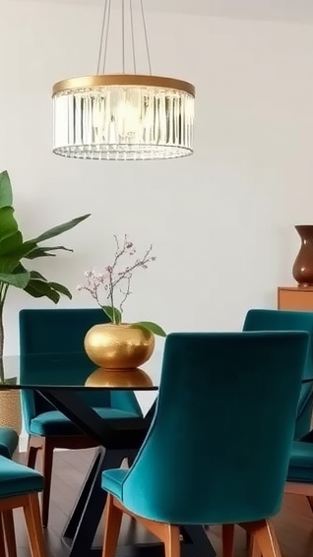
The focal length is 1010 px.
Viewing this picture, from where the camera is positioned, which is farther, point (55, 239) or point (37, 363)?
point (55, 239)

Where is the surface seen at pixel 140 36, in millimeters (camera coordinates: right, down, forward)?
(-104, -1529, 6542)

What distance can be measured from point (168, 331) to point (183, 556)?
290 cm

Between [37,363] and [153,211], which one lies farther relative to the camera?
[153,211]

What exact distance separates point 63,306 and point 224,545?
3.12m

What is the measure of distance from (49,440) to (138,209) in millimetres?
2476

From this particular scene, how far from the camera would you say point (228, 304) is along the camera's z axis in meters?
6.78

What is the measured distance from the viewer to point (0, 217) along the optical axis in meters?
5.60

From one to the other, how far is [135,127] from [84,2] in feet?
8.62

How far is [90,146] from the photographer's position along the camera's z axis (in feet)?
13.7

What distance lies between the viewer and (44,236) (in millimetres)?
5708

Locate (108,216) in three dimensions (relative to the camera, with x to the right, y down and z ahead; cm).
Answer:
(-30, -40, 650)

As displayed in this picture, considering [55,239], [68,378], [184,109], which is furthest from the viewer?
[55,239]

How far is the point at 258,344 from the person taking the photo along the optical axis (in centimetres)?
286

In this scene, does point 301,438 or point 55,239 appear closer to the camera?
point 301,438

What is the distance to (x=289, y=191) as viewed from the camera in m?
6.94

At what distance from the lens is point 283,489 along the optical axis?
3204 millimetres

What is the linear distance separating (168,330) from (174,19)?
2.01m

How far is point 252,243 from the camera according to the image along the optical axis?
6832 millimetres

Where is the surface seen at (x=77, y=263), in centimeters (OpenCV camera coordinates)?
(-50, -10, 642)

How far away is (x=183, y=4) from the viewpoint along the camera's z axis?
639cm

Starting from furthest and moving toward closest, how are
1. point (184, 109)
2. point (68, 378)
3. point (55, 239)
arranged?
1. point (55, 239)
2. point (184, 109)
3. point (68, 378)

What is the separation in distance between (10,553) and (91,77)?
1.85m
